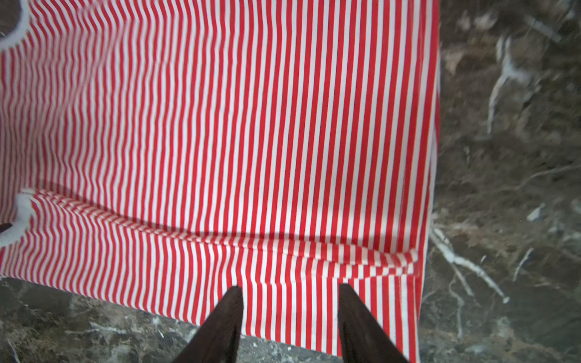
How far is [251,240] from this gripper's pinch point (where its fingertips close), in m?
0.103

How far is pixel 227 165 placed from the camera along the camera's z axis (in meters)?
0.198

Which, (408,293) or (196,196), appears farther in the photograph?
(196,196)

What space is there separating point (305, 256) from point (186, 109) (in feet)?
0.579

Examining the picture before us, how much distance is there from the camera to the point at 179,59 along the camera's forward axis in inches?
8.08

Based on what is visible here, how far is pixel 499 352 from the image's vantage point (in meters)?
0.164

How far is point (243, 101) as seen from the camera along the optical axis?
195 millimetres

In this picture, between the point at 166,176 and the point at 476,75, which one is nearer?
the point at 476,75

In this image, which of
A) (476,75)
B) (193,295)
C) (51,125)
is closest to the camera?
(476,75)

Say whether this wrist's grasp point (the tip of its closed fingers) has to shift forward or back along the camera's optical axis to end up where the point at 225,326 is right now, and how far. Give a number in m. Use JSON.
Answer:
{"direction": "back", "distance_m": 0.022}

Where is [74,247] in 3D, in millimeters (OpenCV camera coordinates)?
(-244, 71, 228)

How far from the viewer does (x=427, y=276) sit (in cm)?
17.2

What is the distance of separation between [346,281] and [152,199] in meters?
0.207

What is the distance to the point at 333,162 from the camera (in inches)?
7.15

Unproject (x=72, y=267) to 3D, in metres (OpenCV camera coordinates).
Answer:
(-0.248, 0.093, 0.230)

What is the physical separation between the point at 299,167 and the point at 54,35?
313 mm

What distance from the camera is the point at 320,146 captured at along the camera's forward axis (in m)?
0.183

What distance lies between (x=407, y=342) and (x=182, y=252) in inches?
8.49

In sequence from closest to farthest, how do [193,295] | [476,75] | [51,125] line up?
[476,75]
[193,295]
[51,125]

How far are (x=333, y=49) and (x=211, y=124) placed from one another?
13.0 centimetres

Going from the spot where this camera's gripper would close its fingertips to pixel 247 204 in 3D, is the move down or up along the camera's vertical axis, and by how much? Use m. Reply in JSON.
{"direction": "up", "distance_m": 0.028}

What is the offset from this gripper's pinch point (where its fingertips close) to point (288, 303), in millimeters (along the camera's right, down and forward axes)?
(-1, 56, 92)

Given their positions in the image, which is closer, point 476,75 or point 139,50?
point 476,75

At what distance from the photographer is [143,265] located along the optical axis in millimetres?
211

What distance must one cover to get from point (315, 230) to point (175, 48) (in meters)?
0.219

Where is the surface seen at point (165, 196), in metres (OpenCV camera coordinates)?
(-0.130, 0.016, 0.210)

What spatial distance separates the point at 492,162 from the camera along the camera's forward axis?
0.535ft
